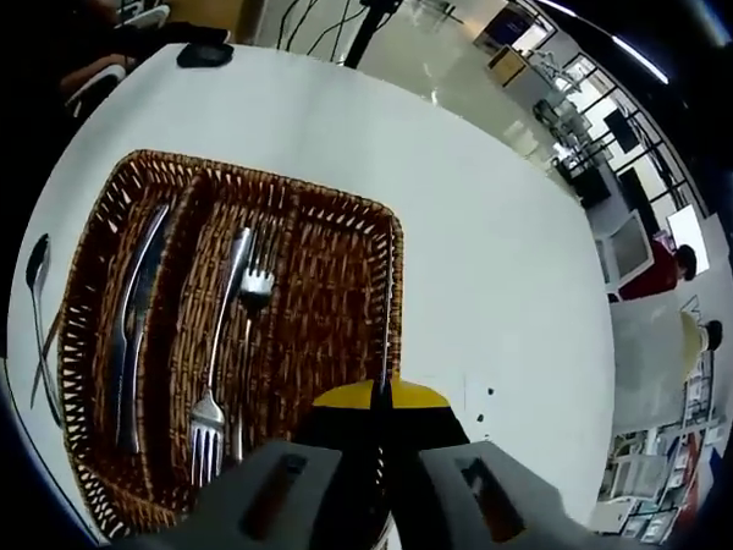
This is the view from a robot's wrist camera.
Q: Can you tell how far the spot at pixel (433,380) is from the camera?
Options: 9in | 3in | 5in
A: 9in
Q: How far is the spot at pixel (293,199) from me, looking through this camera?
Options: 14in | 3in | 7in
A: 7in
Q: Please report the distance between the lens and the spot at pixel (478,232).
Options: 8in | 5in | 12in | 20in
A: 12in
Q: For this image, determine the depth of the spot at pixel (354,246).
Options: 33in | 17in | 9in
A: 9in
